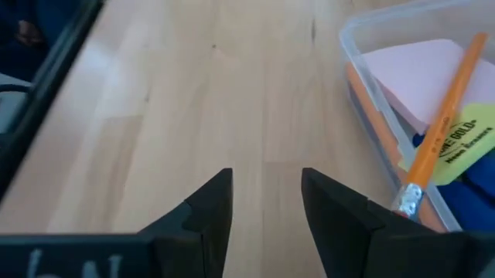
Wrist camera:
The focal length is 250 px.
The orange pencil at 456,91 sits 121 mm from the gripper's fingertips.
